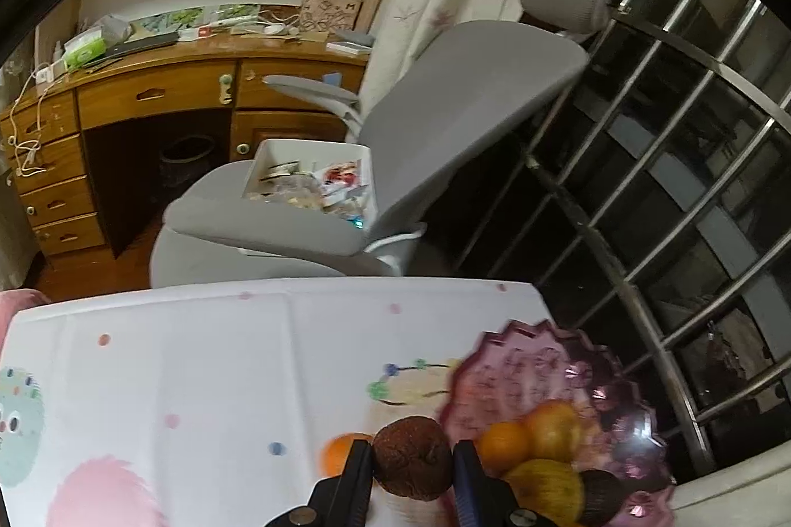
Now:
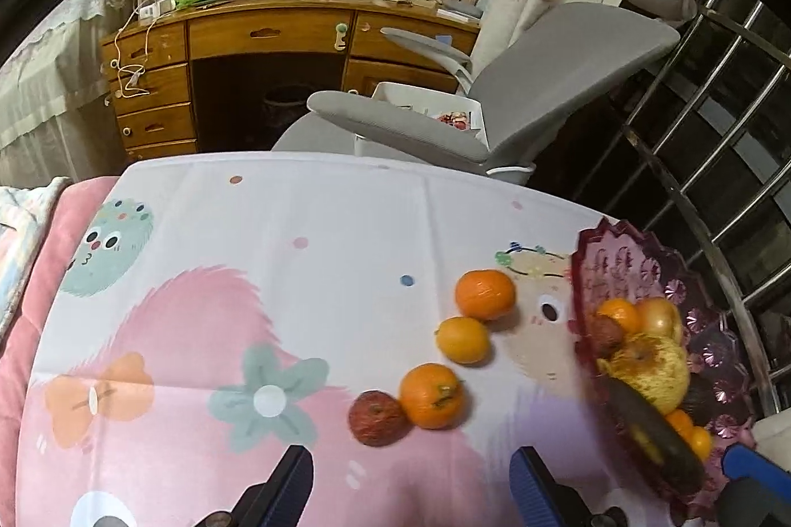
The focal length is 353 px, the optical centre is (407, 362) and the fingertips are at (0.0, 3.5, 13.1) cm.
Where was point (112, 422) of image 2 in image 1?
out of view
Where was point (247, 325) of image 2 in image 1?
[146, 522]
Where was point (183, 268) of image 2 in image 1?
[78, 460]
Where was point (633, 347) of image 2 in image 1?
[516, 483]
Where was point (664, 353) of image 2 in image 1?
[547, 494]
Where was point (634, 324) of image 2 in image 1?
[521, 450]
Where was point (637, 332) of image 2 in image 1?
[524, 458]
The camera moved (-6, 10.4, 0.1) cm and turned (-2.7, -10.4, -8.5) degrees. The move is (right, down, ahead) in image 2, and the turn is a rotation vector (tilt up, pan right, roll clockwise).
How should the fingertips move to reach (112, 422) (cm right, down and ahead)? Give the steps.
Match in image 1: out of view, so can't triangulate
Estimated depth ≈ 17.1 cm
Right of the camera ≈ -19.6 cm
Down from the camera ≈ 4.0 cm
Offset = (right, down, depth) − fingertips = (-19.6, 4.0, 17.1) − (0.0, 3.5, 13.1) = (-19.6, 0.5, 4.0) cm
Between the fingers? no
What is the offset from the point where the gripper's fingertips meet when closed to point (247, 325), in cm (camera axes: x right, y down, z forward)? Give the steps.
Match in image 1: (146, 522)
Lens distortion: too large to triangulate
Estimated depth ≈ 22.1 cm
Right of the camera ≈ -10.9 cm
Down from the camera ≈ -2.5 cm
Offset = (right, down, depth) − fingertips = (-10.9, -2.5, 22.1) − (0.0, 3.5, 13.1) = (-10.9, -6.0, 9.0) cm
Between the fingers? no
